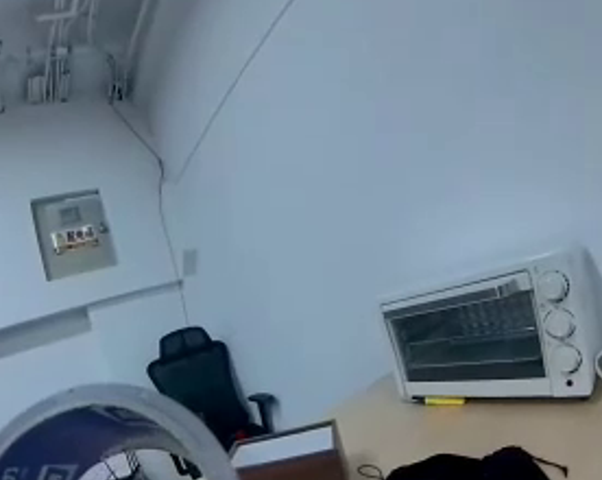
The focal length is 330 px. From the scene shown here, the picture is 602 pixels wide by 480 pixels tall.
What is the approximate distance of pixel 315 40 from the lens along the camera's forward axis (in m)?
1.165

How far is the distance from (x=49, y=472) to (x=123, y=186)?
7.943 feet

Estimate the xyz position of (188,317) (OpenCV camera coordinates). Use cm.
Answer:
(-76.4, 51.1, 210.9)

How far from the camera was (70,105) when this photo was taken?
2.125 meters

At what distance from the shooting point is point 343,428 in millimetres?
686

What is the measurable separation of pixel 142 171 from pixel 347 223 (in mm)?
1761

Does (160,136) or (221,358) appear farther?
(160,136)

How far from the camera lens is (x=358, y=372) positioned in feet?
3.952

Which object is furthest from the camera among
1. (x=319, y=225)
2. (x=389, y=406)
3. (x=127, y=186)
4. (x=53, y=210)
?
(x=127, y=186)

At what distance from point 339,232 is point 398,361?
565 millimetres

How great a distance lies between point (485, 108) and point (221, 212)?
1.355 meters

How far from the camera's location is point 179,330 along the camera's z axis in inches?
73.47

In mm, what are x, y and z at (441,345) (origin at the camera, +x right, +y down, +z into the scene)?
(310, 213, 675)

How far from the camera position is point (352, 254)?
118.5cm

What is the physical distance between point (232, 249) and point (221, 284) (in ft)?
0.919

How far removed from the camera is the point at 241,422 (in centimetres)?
178.9

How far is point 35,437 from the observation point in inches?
3.12

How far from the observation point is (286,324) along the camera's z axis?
1505 mm

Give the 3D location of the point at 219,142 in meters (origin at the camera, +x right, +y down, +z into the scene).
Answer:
(-0.414, -0.523, 1.735)

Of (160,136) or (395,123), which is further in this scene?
(160,136)

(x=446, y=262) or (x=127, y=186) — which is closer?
(x=446, y=262)

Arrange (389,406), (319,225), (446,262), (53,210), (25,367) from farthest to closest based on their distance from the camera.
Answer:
1. (53,210)
2. (25,367)
3. (319,225)
4. (446,262)
5. (389,406)

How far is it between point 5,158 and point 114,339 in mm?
1468
